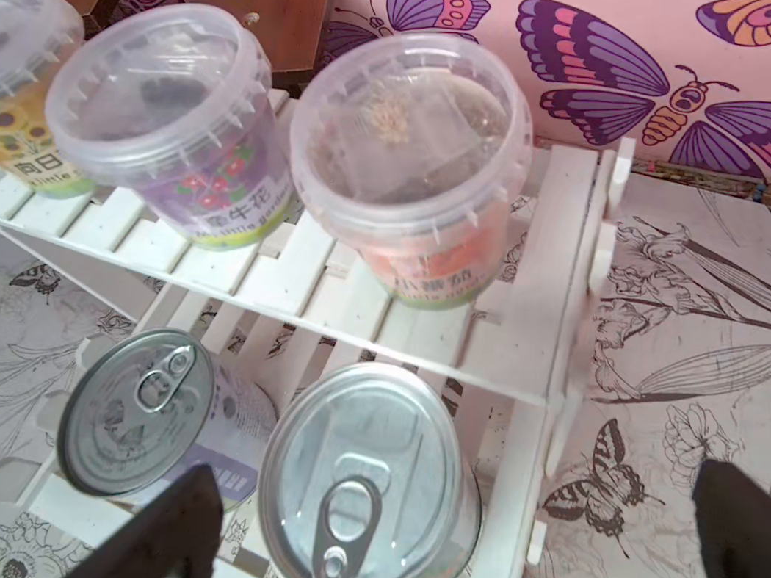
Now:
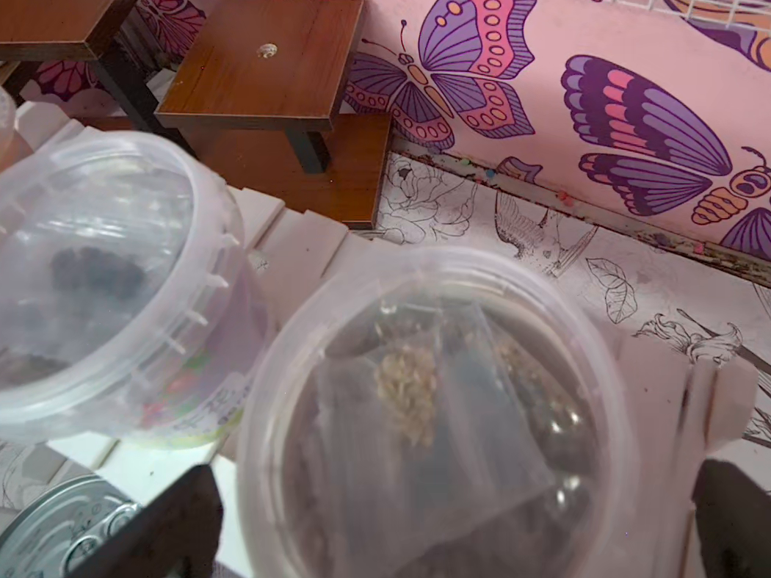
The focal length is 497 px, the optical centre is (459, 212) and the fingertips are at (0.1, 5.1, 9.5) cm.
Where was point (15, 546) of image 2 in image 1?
[94, 387]
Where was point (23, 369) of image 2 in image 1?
[133, 131]
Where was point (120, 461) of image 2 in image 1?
[188, 264]
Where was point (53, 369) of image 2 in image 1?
[155, 128]
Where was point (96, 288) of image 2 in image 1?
[174, 99]
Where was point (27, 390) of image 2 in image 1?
[138, 138]
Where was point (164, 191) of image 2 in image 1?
[213, 41]
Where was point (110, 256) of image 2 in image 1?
[180, 80]
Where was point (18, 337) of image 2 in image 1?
[125, 125]
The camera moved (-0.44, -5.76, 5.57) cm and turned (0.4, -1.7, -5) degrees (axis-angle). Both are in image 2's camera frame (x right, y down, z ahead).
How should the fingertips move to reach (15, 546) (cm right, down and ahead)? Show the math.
Same point in image 1: (94, 387)
Lens distortion: small
Without the rotation = (94, 387) rotated by (-0.4, 1.7, 5) degrees = (102, 356)
Shift in y = 356 - 546 = -190 px
Pixels from centre = 356 - 212 = 144 px
Depth = (focal length * move down - pixels from centre * move ahead) / shift = (497 * (-5.76) - 144 * 5.57) / (-190) = (-2862.72 - 802.08) / (-190) = -3664.8 / (-190) = 19.3 cm
Right of the camera: about -17.3 cm
Down from the camera: about 12.1 cm
Offset = (right, down, depth) - fingertips = (-17.3, 12.1, 19.3) - (0.1, 5.1, 9.5) = (-17.4, 7.0, 9.8) cm
Between the fingers? no
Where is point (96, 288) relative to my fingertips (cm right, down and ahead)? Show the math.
Same point in image 1: (174, 99)
Lens distortion: small
Without the rotation = (174, 99) rotated by (-0.4, 1.7, 5) degrees = (204, 81)
Shift in y = 81 - 288 = -207 px
Pixels from centre = 81 - 212 = -131 px
Depth = (focal length * move down - pixels from centre * move ahead) / shift = (497 * (-5.76) - (-131) * 5.57) / (-207) = (-2862.72 - (-729.67)) / (-207) = -2133.05 / (-207) = 10.3 cm
Right of the camera = (x - centre x) * depth / focal length = (96 - 459) * 10.3 / 497 = -7.5 cm
Down from the camera = (y - centre y) * depth / focal length = (288 - 212) * 10.3 / 497 = 1.6 cm
Offset = (right, down, depth) - fingertips = (-7.5, 1.6, 10.3) - (0.1, 5.1, 9.5) = (-7.6, -3.5, 0.8) cm
Between the fingers? no
